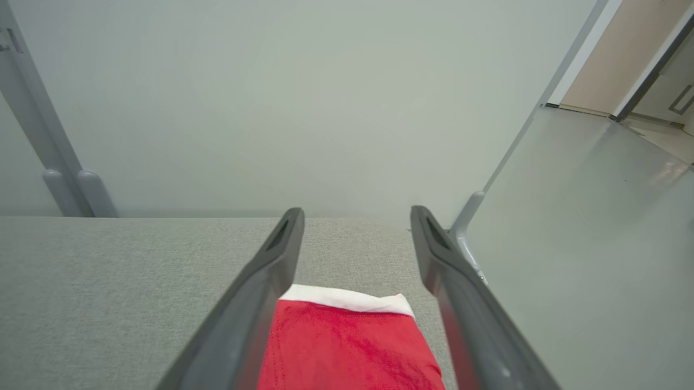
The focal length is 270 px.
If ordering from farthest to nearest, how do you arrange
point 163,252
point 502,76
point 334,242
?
1. point 502,76
2. point 334,242
3. point 163,252

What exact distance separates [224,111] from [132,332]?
16.02 inches

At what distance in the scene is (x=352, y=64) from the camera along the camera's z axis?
1.657 feet

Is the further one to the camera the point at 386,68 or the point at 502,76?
the point at 502,76

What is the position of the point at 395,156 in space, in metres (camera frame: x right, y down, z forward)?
(0.119, -0.090, 0.662)

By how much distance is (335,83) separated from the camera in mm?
522

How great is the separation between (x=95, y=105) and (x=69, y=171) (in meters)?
0.18

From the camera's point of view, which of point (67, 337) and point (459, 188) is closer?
point (67, 337)

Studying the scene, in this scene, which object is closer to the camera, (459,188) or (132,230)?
(132,230)

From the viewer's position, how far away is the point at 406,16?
1.547 feet

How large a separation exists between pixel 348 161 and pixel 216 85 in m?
0.31

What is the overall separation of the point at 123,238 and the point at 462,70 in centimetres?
63.3

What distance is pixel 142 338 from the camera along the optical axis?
21.5cm

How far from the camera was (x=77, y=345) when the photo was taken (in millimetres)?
200

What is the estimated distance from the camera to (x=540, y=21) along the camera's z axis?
505 mm

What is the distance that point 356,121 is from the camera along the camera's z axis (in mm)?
581

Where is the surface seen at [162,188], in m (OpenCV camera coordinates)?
(-0.408, -0.011, 0.587)

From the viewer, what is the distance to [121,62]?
1.389 feet

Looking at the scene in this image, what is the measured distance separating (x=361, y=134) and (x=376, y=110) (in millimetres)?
62

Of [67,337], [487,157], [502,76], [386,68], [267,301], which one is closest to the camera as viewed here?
[267,301]

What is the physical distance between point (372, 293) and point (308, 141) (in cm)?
38.7

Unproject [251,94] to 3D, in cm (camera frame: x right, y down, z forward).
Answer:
(-18.0, -18.6, 50.2)

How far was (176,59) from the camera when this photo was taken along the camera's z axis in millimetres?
440
